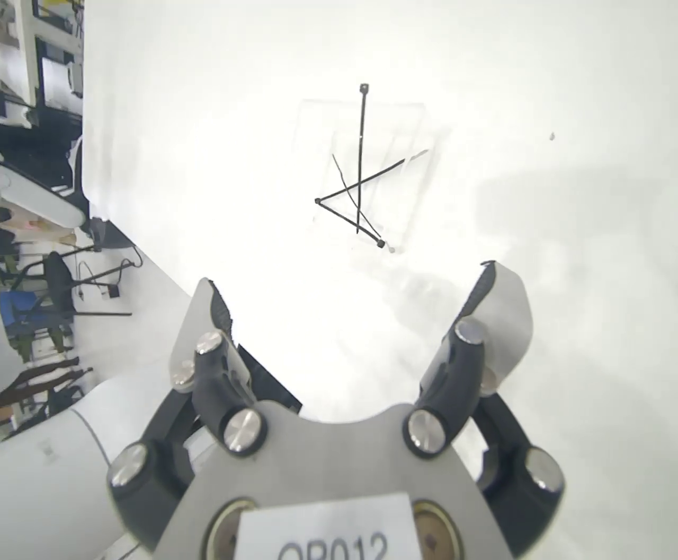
Camera distance of the spot at (610, 298)?
A. 0.13 metres B. 0.21 metres

A

Does the spot at (382, 438) lie farther from the camera than the worktop located at (477, 79)?
A. No B. Yes

A

Between the worktop located at (477, 79) and the spot at (577, 292), how far is it?
A. 0.14 metres B. 0.09 metres C. 0.06 metres D. 0.04 metres

A

How far is the spot at (137, 343) from where the picture was taken?
A. 2.39 metres B. 3.90 metres

A

Could you check if the spot at (577, 292) is closer to the camera than 0.1 metres?
A. Yes B. No

B

Report the point-to-point distance between the spot at (336, 191) and the spot at (382, 438).
A. 0.12 metres B. 0.27 metres C. 0.18 metres

C

Depth-wise, the spot at (336, 191) or the spot at (587, 287): which comes first?
A. the spot at (587, 287) B. the spot at (336, 191)

A

